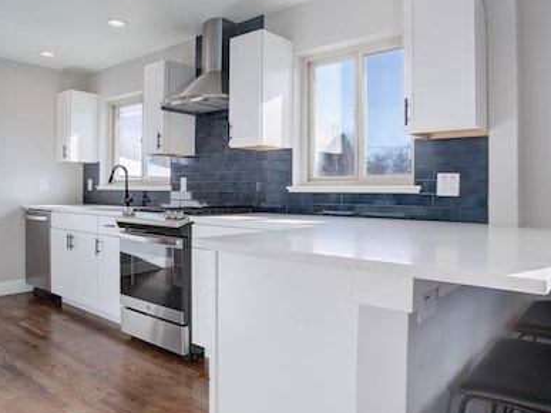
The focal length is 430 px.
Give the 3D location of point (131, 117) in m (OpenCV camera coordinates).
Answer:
(-1.52, -0.96, 4.76)

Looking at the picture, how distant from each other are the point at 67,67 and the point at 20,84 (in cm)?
49

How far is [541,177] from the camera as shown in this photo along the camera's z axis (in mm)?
2066

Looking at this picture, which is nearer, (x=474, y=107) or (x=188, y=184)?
(x=474, y=107)

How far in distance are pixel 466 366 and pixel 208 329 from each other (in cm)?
167

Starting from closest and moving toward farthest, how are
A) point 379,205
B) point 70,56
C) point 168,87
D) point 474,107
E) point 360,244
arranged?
point 360,244
point 474,107
point 379,205
point 168,87
point 70,56

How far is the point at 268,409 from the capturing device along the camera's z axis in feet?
4.69

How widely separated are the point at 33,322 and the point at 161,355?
1.43 metres

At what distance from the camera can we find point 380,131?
8.94 feet

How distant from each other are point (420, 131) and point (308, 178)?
1.13m

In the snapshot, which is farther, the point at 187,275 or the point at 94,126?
the point at 94,126

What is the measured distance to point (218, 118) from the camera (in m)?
3.71

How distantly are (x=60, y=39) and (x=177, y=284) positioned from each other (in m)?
2.58

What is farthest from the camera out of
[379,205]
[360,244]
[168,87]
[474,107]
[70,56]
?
[70,56]

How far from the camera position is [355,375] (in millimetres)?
1200

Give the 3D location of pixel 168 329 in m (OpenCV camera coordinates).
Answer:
(-0.69, 0.80, 2.95)

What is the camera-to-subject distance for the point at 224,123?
3654 mm

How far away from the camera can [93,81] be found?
5.11 m

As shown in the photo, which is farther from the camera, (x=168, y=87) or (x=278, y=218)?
(x=168, y=87)

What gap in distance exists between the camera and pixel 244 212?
3.23 m

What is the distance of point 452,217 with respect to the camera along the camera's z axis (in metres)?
2.34

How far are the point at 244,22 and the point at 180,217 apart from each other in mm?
1638

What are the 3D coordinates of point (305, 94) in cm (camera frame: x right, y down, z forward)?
(22, -82, 312)
